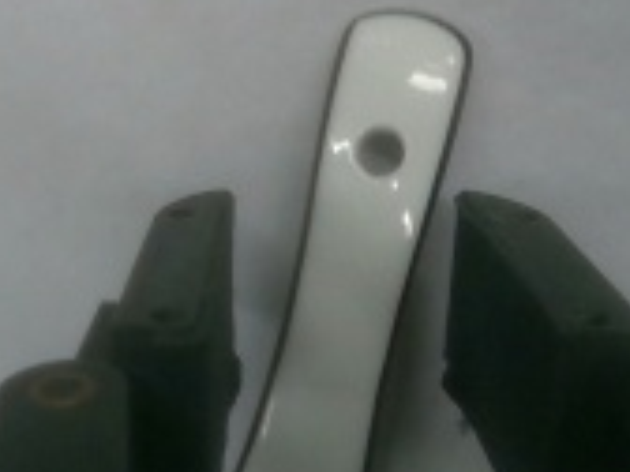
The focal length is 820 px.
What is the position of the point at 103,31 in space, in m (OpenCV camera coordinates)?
(-0.032, -0.030, 0.119)

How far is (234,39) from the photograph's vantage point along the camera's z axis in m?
0.117

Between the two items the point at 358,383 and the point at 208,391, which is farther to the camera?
the point at 358,383

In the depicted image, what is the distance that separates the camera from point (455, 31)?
11.4cm

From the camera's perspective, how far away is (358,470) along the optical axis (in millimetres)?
107

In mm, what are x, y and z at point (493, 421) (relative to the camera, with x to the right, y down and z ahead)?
(18, 18, 84)

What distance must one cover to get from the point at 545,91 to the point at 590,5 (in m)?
0.013

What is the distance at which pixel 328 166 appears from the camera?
11.5cm

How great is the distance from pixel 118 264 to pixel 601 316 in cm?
7.4

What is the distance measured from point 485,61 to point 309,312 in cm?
4.3

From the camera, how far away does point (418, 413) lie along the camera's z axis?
12.1 centimetres

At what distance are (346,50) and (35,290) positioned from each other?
0.060m

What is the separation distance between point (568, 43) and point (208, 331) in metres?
0.072

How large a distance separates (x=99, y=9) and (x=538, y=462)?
0.285ft

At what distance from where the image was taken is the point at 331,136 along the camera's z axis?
4.52 inches

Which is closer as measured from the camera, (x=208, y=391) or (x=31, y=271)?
(x=208, y=391)

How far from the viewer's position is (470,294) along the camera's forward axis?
0.293 feet

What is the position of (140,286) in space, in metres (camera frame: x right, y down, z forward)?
(-0.016, 0.005, 0.076)

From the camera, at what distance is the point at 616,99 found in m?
0.115

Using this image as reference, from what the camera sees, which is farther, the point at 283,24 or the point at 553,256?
the point at 283,24

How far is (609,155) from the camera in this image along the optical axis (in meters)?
0.116
